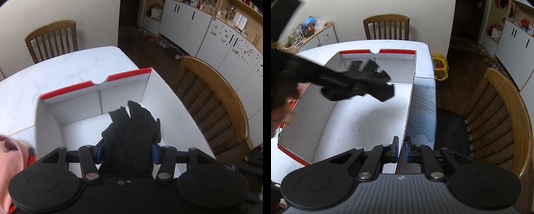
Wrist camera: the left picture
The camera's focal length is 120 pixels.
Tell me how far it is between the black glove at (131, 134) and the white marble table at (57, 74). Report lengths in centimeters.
Approximately 30.5 centimeters
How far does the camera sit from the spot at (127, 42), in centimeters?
Approximately 196.6 centimeters
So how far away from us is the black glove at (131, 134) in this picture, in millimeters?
Approximately 128 millimeters
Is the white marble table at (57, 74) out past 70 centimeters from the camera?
No
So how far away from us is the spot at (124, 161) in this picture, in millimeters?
Approximately 108 millimeters
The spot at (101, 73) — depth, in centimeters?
Approximately 31.6 centimeters
